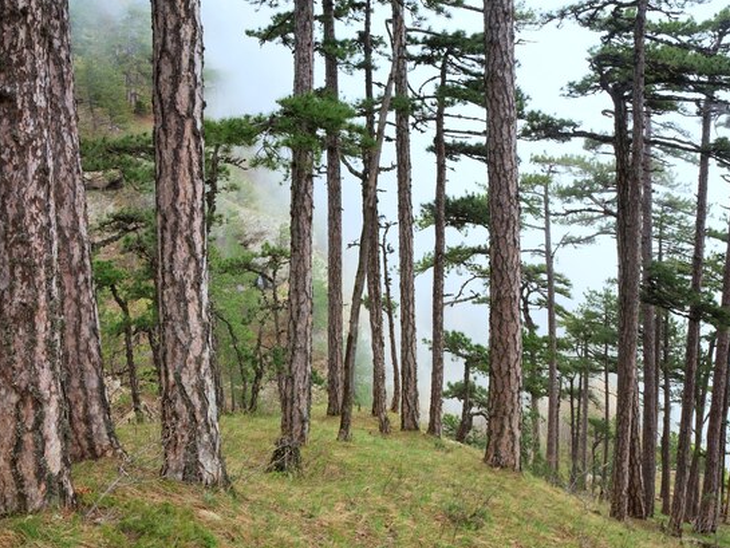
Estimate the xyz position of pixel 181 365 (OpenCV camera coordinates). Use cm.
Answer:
(-147, 73, 445)

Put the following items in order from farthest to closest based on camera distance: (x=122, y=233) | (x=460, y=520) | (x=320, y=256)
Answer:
(x=320, y=256) > (x=122, y=233) > (x=460, y=520)

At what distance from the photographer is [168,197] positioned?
4472 mm

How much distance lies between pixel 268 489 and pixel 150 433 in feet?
16.7

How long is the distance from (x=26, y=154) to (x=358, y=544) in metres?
3.71

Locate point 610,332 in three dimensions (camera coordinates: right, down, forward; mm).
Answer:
(8636, 2090, 20143)

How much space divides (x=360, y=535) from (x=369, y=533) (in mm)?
109

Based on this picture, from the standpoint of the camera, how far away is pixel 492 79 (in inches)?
338

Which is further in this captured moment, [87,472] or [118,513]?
[87,472]

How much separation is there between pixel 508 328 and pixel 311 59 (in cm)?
489

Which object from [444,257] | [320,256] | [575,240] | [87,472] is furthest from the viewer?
[320,256]

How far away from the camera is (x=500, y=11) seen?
851cm

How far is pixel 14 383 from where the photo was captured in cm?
315

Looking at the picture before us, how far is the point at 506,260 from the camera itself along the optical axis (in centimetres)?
845

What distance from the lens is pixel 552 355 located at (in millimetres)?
18191

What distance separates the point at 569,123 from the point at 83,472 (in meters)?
10.5

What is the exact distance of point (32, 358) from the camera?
3183 mm

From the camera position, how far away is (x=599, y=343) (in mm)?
24659

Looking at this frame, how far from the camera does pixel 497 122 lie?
28.1ft

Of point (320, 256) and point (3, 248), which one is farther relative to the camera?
point (320, 256)

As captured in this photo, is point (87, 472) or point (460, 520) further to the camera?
point (460, 520)

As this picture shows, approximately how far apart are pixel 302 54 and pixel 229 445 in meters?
6.32

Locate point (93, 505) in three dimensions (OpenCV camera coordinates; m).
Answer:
(-1.68, 1.43, 3.39)
